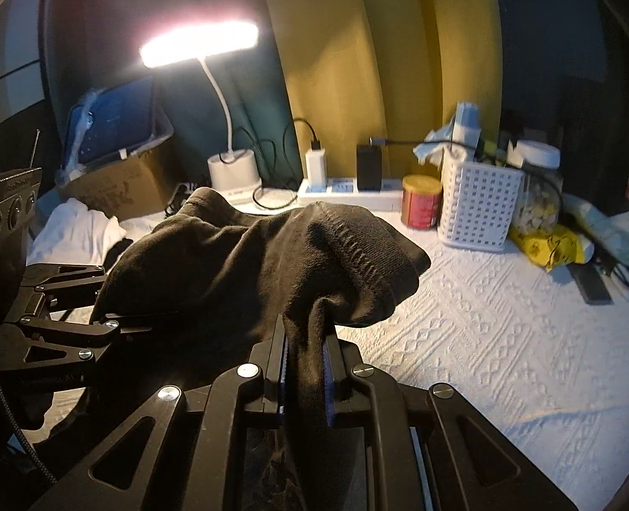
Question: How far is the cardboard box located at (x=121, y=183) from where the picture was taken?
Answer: 37.9 cm or so.

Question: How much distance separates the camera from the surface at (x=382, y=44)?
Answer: The camera is 26.3 cm from the surface at (x=382, y=44).

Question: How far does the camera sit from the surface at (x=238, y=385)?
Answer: About 6.7 cm from the camera.

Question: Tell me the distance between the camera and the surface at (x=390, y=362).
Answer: The surface at (x=390, y=362) sits about 19.7 cm away.

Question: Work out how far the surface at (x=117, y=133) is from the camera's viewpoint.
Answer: Around 34.3 cm.

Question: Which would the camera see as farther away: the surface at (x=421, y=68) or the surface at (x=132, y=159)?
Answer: The surface at (x=132, y=159) is deeper.

